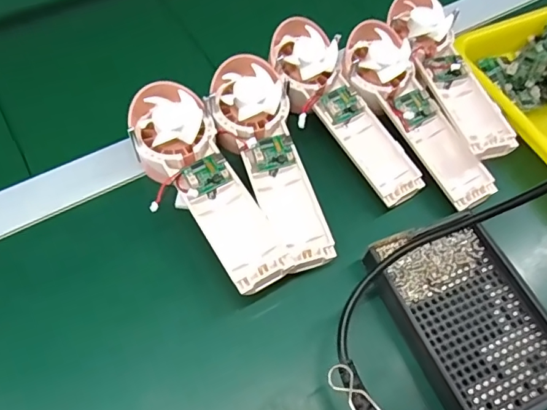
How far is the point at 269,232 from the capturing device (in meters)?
0.337

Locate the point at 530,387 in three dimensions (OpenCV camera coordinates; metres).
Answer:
(0.164, 0.116, 0.307)

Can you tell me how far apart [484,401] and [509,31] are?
14.44 inches

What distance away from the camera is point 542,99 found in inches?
17.18

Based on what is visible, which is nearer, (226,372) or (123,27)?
(226,372)

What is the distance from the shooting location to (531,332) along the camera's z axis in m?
0.326

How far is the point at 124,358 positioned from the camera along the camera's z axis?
33.0 cm

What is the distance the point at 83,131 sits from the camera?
0.455 m

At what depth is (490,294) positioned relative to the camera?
0.337 m

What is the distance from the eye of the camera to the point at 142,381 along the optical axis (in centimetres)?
32.2

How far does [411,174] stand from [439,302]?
10.7 centimetres

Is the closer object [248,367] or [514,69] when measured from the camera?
[248,367]

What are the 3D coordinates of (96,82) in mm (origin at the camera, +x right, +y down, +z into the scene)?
(-170, -118, 463)

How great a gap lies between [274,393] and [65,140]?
0.298 metres

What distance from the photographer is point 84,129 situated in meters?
0.456

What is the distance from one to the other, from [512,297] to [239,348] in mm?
194

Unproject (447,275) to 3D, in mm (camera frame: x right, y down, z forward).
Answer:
(124, 50, 343)

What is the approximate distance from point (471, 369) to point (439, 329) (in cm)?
3.1

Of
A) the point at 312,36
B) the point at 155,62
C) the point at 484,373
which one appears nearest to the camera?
the point at 484,373

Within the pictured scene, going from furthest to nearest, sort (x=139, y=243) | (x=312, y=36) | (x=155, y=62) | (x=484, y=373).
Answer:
(x=155, y=62)
(x=312, y=36)
(x=139, y=243)
(x=484, y=373)

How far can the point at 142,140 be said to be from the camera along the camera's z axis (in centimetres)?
36.6

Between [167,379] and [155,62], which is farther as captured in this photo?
[155,62]
